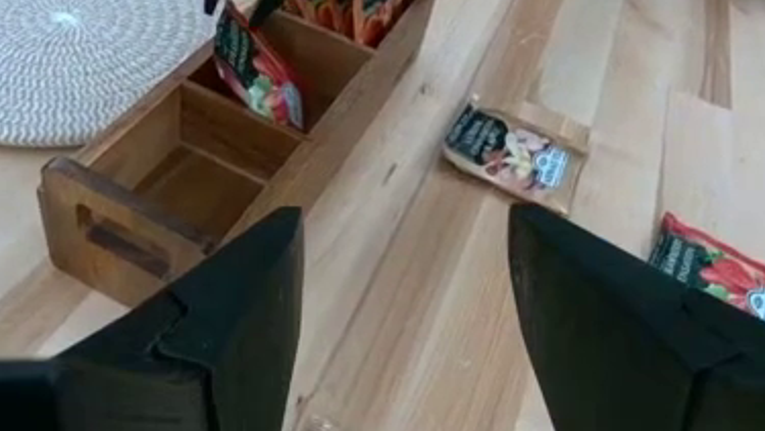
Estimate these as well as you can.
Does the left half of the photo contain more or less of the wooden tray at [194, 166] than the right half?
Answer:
more
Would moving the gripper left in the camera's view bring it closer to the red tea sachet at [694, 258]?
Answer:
no
